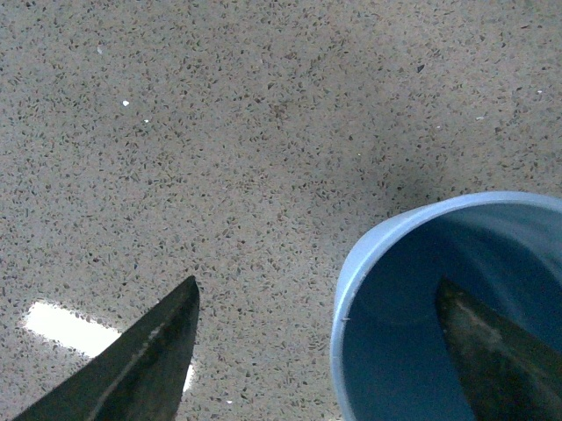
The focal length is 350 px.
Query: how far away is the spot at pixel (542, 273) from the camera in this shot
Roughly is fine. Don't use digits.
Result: eleven centimetres
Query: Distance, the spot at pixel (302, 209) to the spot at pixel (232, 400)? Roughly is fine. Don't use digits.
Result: eleven centimetres
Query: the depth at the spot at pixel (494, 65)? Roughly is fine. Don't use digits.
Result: eighteen centimetres
